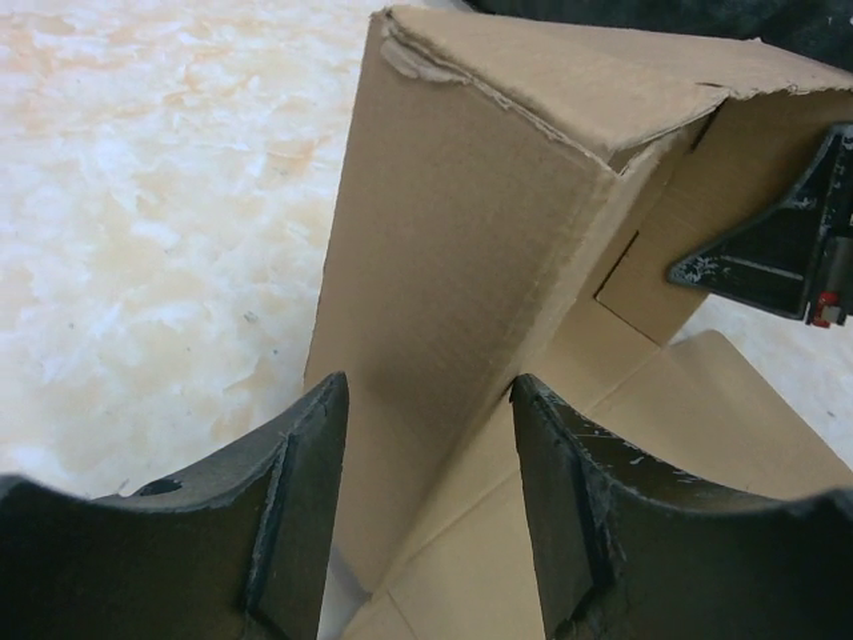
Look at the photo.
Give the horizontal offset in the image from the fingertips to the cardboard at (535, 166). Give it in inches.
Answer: Right 0.7 inches
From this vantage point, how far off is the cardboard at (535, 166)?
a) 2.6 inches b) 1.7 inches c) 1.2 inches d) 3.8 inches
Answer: d)
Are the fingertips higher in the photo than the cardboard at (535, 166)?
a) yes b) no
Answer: b)
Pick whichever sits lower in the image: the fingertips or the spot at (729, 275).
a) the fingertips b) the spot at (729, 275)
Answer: a)
